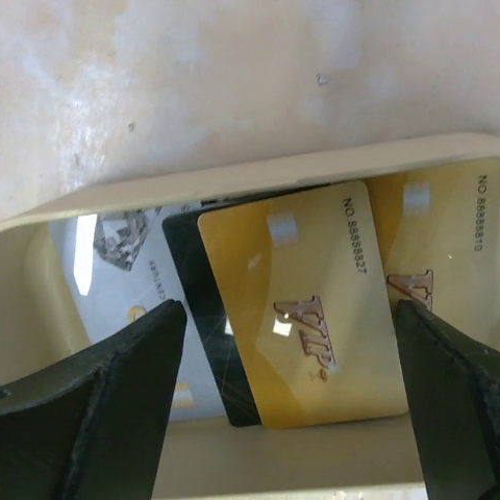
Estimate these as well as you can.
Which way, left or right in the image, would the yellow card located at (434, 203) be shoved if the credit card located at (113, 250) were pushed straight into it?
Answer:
Right.
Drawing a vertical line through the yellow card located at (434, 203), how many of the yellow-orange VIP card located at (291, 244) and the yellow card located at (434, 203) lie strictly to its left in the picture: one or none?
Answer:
One.
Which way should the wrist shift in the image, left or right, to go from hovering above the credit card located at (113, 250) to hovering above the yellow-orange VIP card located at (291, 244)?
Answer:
Right.
